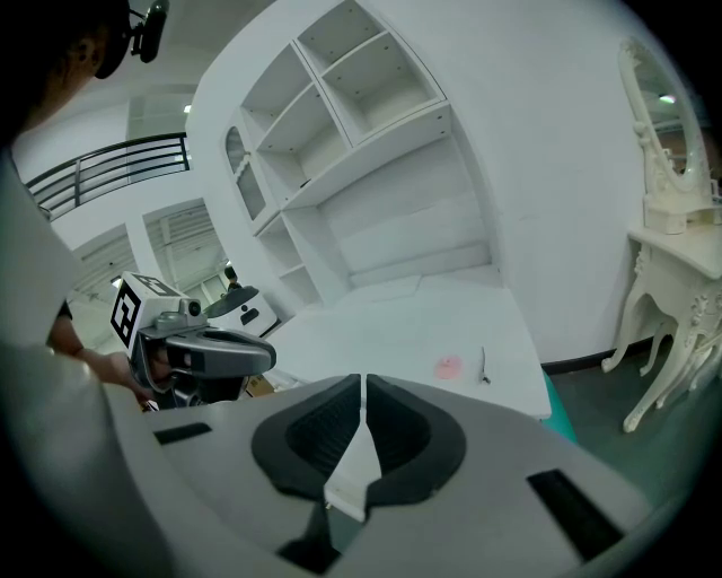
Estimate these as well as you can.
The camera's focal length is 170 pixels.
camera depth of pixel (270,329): 52.5in
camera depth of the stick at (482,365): 9.8in
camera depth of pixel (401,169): 23.1in
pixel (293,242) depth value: 27.6in
